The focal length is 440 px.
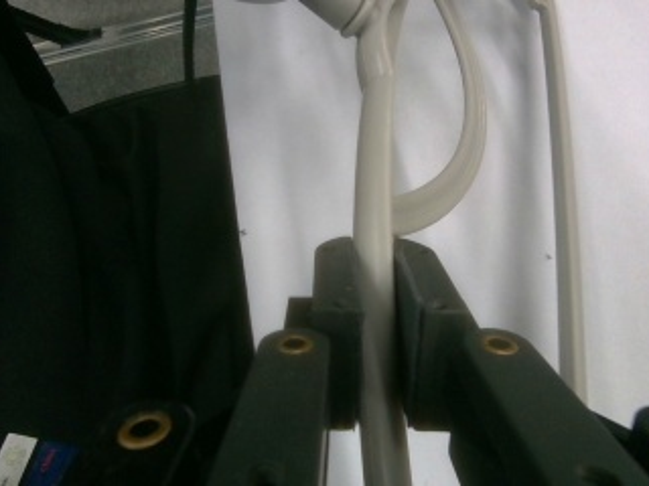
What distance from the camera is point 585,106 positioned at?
220 mm

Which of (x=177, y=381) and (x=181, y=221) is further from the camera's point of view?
(x=181, y=221)

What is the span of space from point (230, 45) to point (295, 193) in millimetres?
113

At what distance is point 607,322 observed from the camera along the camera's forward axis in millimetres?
175

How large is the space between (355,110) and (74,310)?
0.603ft

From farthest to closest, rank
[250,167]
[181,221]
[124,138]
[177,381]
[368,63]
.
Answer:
[124,138] > [181,221] > [177,381] > [250,167] > [368,63]

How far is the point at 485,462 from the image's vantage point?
0.062 metres

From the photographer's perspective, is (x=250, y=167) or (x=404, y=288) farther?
(x=250, y=167)

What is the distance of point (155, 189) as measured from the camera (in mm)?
299

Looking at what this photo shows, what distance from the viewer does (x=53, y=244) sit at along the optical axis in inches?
9.37

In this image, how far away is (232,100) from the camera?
0.245 metres

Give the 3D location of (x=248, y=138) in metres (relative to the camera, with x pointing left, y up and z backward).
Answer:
(0.040, 0.055, -0.233)

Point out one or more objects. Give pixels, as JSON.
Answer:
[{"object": "hanger", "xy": [374, 130]}]

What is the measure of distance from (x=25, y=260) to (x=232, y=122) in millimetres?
128

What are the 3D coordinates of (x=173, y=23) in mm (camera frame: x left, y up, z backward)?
(388, 566, -1130)

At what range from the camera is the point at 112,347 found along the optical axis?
0.792 feet

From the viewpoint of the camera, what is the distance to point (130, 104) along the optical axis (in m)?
0.348

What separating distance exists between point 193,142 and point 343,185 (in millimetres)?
151
